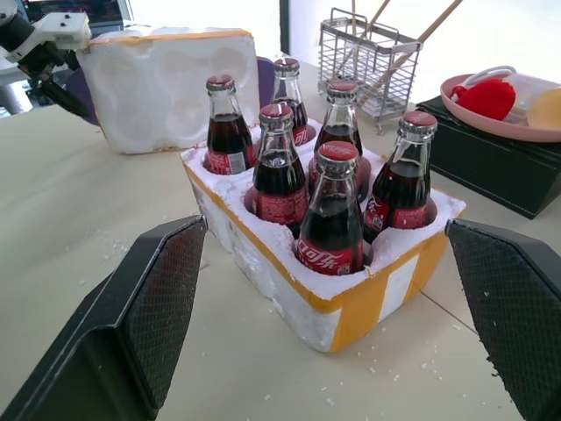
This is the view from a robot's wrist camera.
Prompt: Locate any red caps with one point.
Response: column 338, row 151

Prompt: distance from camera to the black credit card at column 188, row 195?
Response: Not found.

